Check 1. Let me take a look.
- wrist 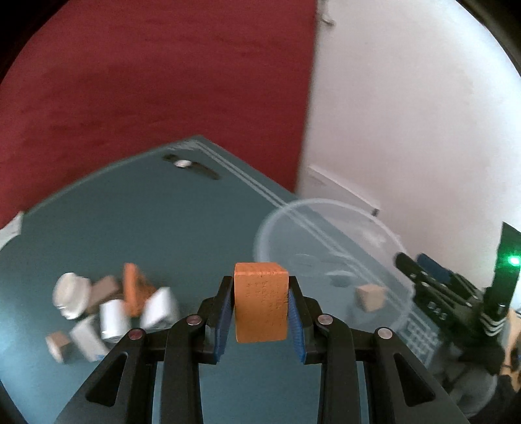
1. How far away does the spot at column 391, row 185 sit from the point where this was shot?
approximately 645 mm
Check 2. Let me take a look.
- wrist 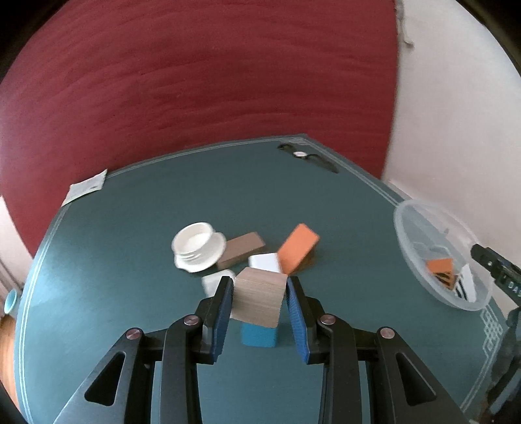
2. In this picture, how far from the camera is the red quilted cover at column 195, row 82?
approximately 404 mm
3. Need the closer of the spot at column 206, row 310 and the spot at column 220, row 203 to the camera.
the spot at column 206, row 310
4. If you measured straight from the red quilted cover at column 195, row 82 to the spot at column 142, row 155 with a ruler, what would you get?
approximately 250 mm
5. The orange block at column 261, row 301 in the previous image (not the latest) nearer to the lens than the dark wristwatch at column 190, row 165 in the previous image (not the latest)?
yes
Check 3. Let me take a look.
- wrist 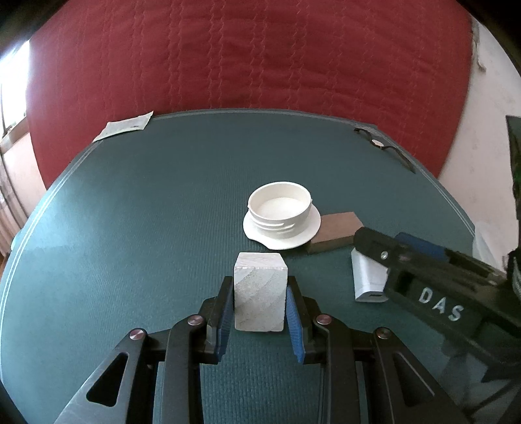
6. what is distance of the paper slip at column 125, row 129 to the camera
approximately 330 mm
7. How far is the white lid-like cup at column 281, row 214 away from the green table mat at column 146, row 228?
approximately 121 mm
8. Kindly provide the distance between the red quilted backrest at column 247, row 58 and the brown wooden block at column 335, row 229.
approximately 451 mm
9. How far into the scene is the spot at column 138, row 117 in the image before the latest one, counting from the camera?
approximately 400 mm
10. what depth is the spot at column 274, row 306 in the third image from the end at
approximately 104 mm
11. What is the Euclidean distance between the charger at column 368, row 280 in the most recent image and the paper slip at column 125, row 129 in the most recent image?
approximately 499 mm
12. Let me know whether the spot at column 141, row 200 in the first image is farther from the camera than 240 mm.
yes
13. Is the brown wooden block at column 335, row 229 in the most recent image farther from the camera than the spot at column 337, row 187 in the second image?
no
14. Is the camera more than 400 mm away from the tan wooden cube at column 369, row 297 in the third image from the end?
no
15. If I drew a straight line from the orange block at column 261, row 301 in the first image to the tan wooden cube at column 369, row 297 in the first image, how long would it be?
approximately 181 mm
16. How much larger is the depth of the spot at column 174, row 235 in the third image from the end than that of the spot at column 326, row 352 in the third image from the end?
approximately 212 mm
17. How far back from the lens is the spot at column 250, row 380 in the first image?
approximately 153 mm
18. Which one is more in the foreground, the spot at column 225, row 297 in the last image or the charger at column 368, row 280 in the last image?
the spot at column 225, row 297 in the last image
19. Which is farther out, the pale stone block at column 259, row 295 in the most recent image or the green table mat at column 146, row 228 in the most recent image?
the green table mat
